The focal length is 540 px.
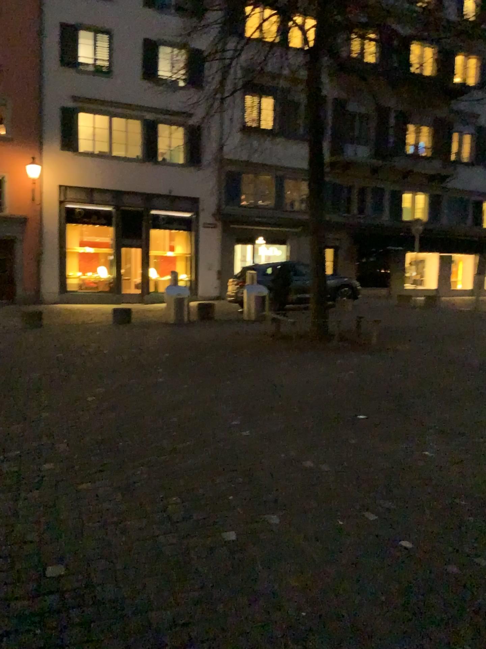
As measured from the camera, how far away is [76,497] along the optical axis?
9.69ft

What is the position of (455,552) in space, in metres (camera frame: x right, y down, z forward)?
(0.98, 1.08, 2.47)

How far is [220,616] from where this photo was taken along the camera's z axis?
2.01 meters

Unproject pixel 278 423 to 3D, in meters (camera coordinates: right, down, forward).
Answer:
(0.30, 0.87, 4.43)

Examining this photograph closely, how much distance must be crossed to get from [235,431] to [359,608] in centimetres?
223

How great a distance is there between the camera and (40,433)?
3994mm

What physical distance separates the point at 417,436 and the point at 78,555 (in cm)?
275

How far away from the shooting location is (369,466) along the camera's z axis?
351 cm

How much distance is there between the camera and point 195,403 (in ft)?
16.2

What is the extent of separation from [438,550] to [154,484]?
157cm

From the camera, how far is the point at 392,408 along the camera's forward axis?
493 centimetres

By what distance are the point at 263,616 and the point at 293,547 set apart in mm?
514

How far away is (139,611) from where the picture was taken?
2.03m

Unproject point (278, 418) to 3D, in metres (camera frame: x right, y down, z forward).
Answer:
(0.31, 0.86, 4.57)

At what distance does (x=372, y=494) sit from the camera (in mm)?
3084

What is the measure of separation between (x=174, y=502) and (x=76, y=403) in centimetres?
219

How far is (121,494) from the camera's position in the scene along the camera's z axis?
299 cm
